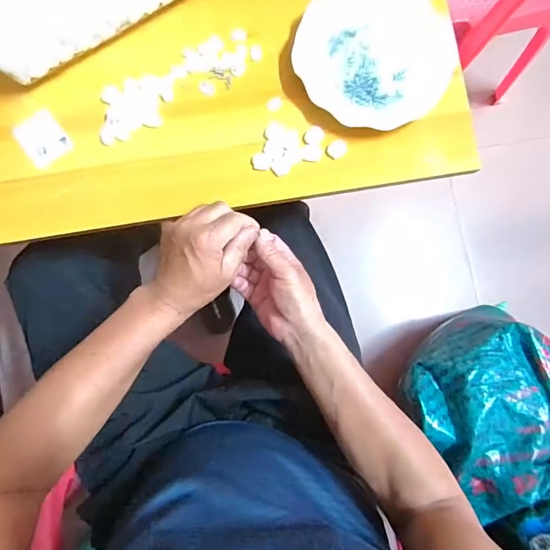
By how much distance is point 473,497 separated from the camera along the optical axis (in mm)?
690

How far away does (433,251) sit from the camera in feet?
3.63

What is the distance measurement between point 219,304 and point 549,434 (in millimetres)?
687

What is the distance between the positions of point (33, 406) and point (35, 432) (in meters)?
0.02

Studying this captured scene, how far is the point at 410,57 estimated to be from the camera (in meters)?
0.47

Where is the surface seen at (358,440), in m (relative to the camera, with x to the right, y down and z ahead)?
(0.086, 0.172, 0.386)

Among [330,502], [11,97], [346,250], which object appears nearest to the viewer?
[330,502]

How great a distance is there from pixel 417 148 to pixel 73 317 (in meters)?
0.50

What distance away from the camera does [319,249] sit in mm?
570

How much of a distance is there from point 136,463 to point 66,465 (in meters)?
0.12

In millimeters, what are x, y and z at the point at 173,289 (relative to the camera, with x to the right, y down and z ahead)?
(-100, 15, 368)

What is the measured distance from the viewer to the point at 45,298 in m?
0.50

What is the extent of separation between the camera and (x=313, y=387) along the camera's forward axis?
406 millimetres

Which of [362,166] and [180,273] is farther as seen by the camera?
[362,166]

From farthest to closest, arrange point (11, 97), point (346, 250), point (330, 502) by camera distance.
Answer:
point (346, 250), point (11, 97), point (330, 502)

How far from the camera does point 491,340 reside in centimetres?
70.4

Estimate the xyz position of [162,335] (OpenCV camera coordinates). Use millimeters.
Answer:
(-113, 62, 377)

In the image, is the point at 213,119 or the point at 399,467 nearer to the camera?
the point at 399,467

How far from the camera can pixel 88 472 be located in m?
0.45

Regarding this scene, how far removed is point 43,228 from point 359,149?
1.274 ft

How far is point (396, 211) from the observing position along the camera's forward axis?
118.1cm

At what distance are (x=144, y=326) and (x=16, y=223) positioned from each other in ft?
0.70

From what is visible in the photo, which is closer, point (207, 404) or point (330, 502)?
point (330, 502)
